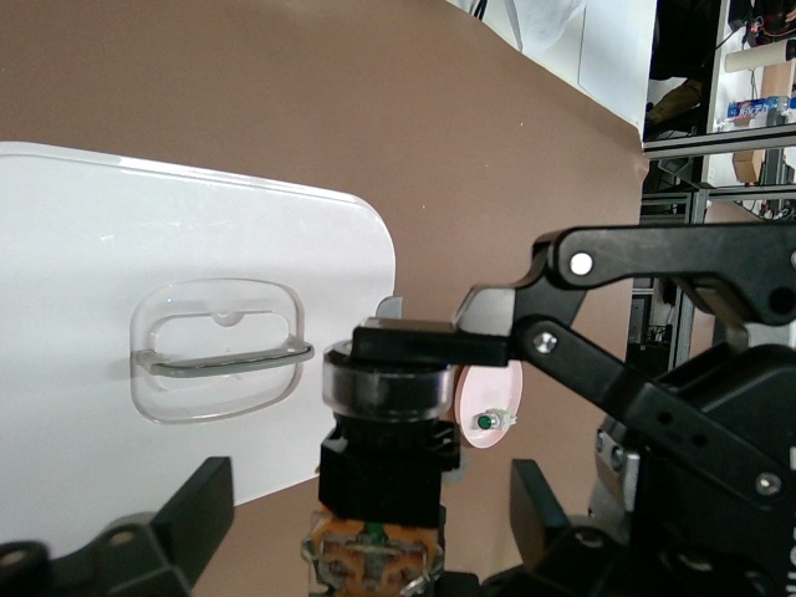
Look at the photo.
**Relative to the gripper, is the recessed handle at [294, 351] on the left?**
yep

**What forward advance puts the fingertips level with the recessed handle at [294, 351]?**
about 19.1 cm

